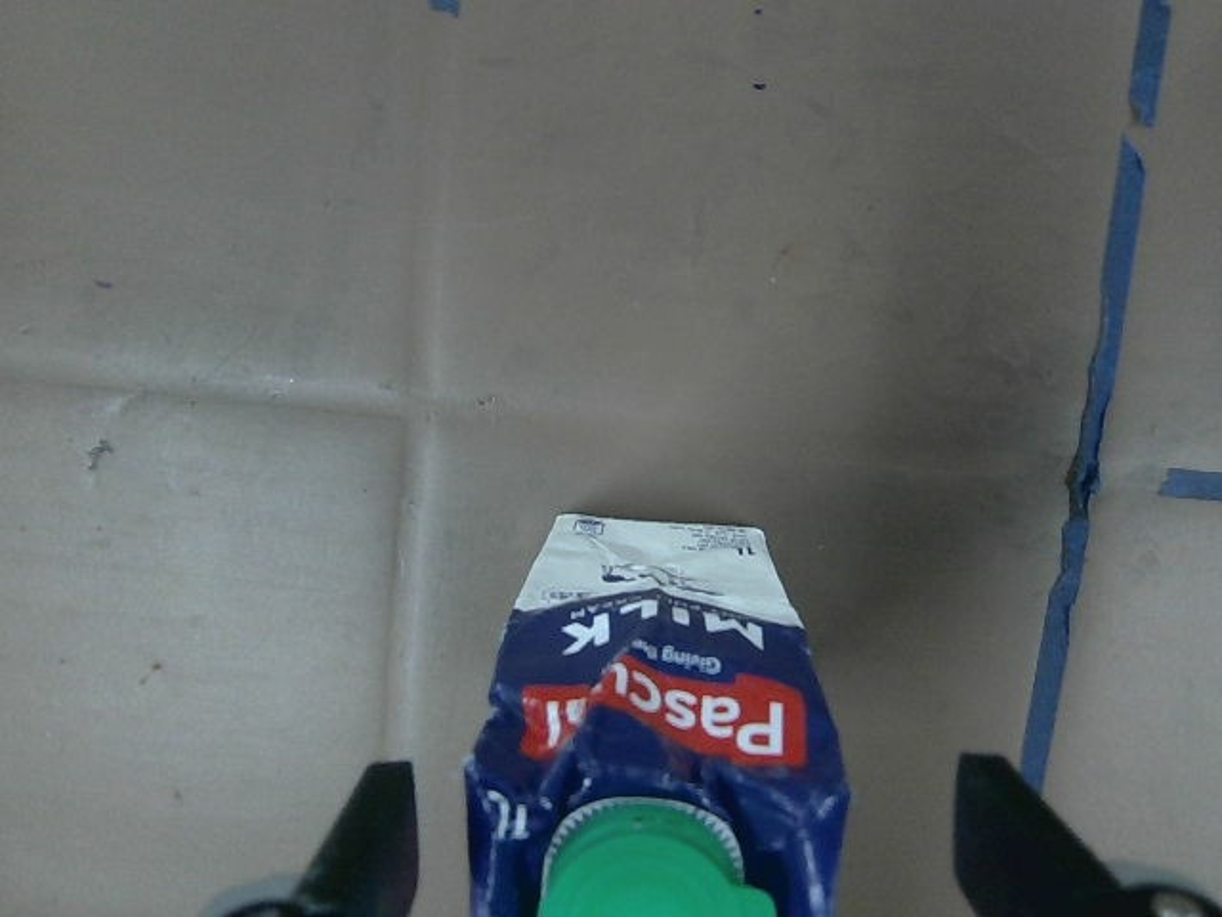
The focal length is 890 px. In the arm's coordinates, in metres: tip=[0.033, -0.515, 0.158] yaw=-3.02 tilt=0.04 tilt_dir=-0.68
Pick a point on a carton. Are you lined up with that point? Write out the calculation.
Carton: at (659, 765)
Where the gripper would land: (681, 780)
Gap right in the image ≈ -0.004 m
Gap up in the image ≈ 0.010 m
Image right, in the arm's axes = (cos(yaw), sin(yaw)) = (cos(-3.02), sin(-3.02)) = (-0.993, -0.121)
Image up, in the arm's axes = (-sin(yaw), cos(yaw)) = (0.121, -0.993)
Move = gap right * image right + gap up * image up = -0.004 * (-0.993, -0.121) + 0.010 * (0.121, -0.993) = (0.005, -0.009) m
Target = tip + move = (0.033, -0.515) + (0.005, -0.009) = (0.038, -0.524) m
Length of the move = sqrt(0.005^2 + (-0.009)^2) = 0.010 m
Lined up (within 0.02 m)? 0.010 < 0.02, so yes
